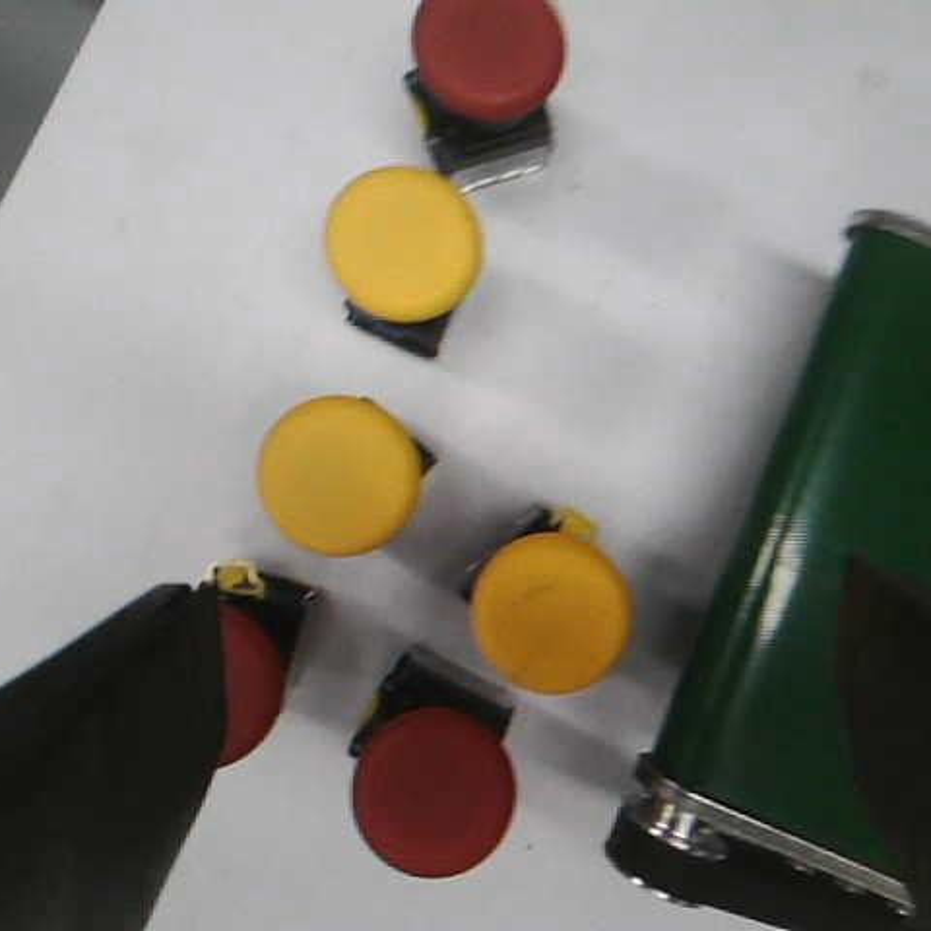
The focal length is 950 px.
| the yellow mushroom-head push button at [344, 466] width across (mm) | 38 |
